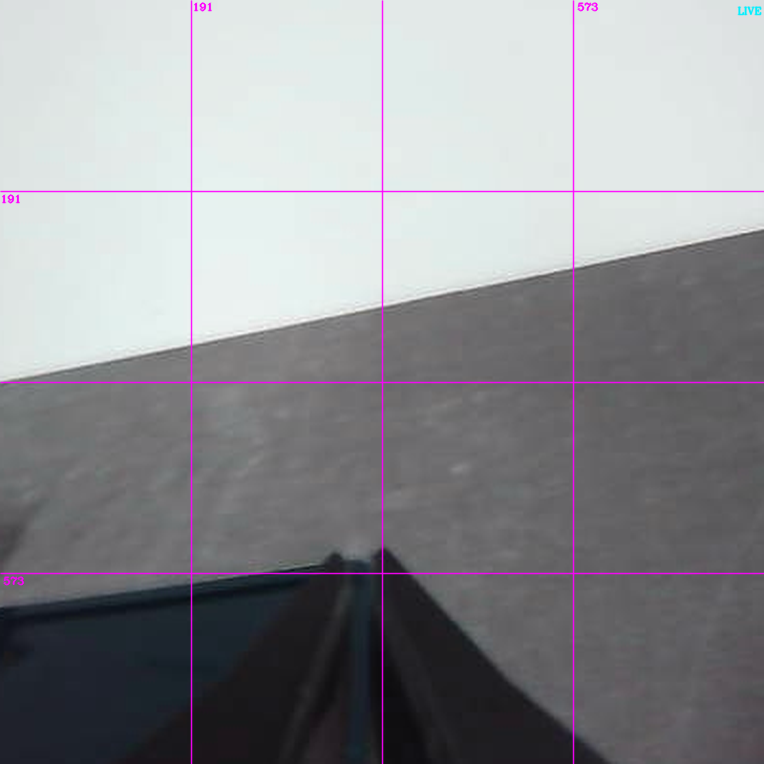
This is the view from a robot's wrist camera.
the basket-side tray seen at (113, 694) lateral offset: left 12.4 cm
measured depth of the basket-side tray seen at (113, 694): 44.1 cm
